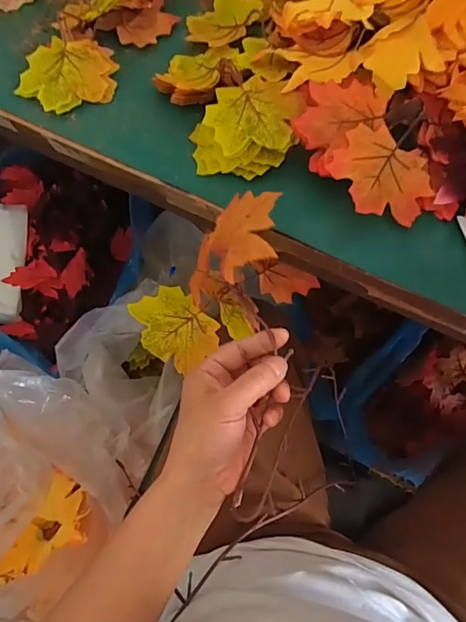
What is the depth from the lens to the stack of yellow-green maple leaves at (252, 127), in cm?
40.8
